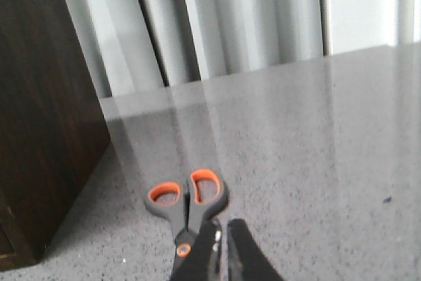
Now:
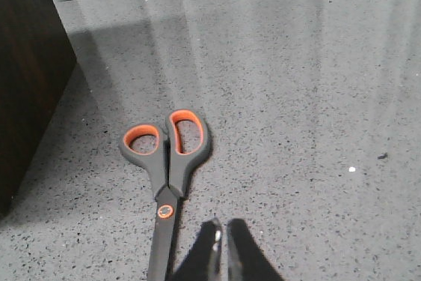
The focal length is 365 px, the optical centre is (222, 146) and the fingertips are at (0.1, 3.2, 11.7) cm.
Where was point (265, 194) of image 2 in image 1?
[278, 235]
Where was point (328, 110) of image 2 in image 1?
[335, 166]
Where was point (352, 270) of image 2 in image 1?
out of view
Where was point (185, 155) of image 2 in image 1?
[203, 204]
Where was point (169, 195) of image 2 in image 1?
[188, 237]
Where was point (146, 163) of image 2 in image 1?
[168, 212]
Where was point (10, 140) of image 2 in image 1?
[50, 195]
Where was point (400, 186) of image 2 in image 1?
[405, 223]
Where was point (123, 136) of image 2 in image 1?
[147, 193]
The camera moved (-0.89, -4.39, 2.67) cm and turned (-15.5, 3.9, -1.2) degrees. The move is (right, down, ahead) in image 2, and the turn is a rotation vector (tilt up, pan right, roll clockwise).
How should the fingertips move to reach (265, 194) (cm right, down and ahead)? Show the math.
In image 1: (278, 235)
Lens distortion: small
Corrected for the turn = (278, 235) rotated by (15.5, -3.9, 1.2) degrees = (251, 135)
Disparity in y = 135 - 194 = -59 px
Pixels from centre = 135 - 146 = -11 px
Depth = (focal length · move down - pixels from centre · move ahead) / disparity = (365 · (-4.39) - (-11) · 2.67) / (-59) = (-1602.35 - (-29.37)) / (-59) = -1572.98 / (-59) = 26.7 cm
Right of the camera = (x - centre x) · depth / focal length = (265 - 222) · 26.7 / 365 = 3.1 cm
Down from the camera = (y - centre y) · depth / focal length = (194 - 146) · 26.7 / 365 = 3.5 cm
Offset = (right, down, depth) - fingertips = (3.1, 3.5, 26.7) - (0.1, 3.2, 11.7) = (3.0, 0.3, 15.0) cm
Between the fingers? no
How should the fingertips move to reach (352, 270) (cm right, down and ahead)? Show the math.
In image 1: out of view, so can't triangulate
Estimated depth ≈ 21.3 cm
Right of the camera = (x - centre x) · depth / focal length = (352 - 222) · 21.3 / 365 = 7.6 cm
Down from the camera = (y - centre y) · depth / focal length = (270 - 146) · 21.3 / 365 = 7.2 cm
Offset = (right, down, depth) - fingertips = (7.6, 7.2, 21.3) - (0.1, 3.2, 11.7) = (7.5, 4.0, 9.6) cm
Between the fingers? no
